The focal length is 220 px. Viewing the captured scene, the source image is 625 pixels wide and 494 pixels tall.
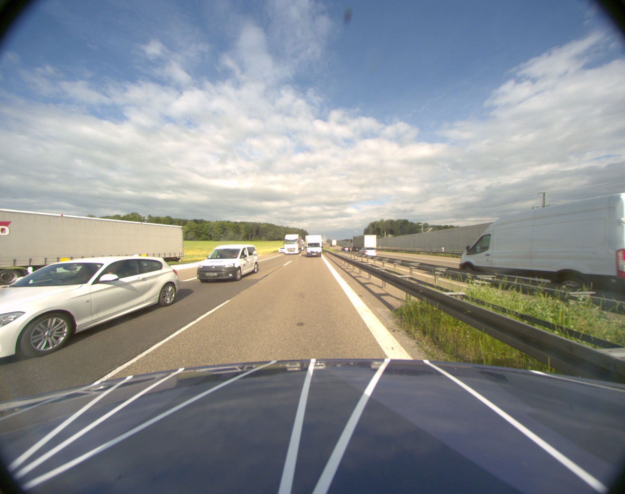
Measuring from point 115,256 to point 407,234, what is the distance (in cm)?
5632

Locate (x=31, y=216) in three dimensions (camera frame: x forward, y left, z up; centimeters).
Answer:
(1276, 1640, 191)

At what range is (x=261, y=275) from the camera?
13.1 metres

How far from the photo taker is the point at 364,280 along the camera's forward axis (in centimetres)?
1012

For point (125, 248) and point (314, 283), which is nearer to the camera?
point (314, 283)

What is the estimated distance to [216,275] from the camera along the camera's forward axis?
9.56 meters

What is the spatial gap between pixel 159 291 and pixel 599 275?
35.0ft

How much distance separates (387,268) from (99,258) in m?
20.6

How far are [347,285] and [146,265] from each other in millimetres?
6713

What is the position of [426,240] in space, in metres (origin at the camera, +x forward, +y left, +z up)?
(48.08, -24.65, 1.98)

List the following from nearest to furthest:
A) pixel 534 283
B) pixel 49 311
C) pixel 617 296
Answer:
1. pixel 49 311
2. pixel 617 296
3. pixel 534 283

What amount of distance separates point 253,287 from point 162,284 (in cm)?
378

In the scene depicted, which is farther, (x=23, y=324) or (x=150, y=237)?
(x=150, y=237)

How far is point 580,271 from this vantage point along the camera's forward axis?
5.51 metres

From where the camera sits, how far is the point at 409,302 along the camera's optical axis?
15.0 feet

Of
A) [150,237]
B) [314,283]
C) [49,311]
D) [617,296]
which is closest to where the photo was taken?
[49,311]

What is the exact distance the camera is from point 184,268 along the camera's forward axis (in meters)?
19.5

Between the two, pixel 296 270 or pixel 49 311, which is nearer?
pixel 49 311

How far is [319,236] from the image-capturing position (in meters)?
31.8

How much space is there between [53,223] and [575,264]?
24292mm

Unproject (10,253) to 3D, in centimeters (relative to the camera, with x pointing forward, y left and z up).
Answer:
(1196, 1652, -22)

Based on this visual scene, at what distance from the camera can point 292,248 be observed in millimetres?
42331

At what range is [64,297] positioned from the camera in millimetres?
3688
